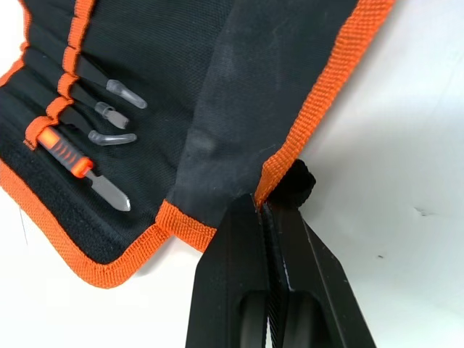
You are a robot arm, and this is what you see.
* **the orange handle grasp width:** 1.1 cm
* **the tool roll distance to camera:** 13.1 cm
